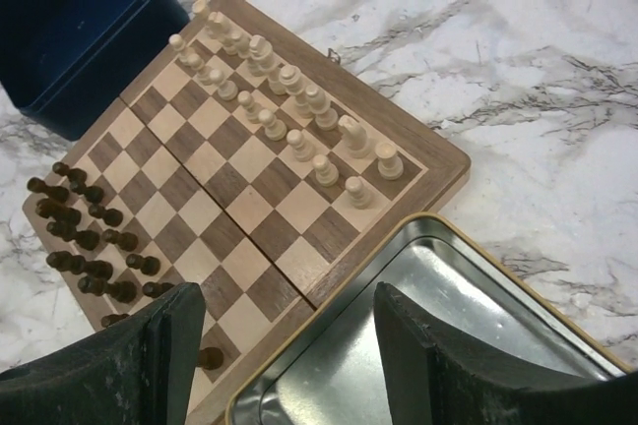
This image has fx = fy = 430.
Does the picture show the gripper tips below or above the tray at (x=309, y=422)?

In the picture, the gripper tips are above the tray at (x=309, y=422).

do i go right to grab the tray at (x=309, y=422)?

yes

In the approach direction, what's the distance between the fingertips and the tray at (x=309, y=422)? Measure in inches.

Close to 0.4 in.

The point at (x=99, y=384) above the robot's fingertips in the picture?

No.

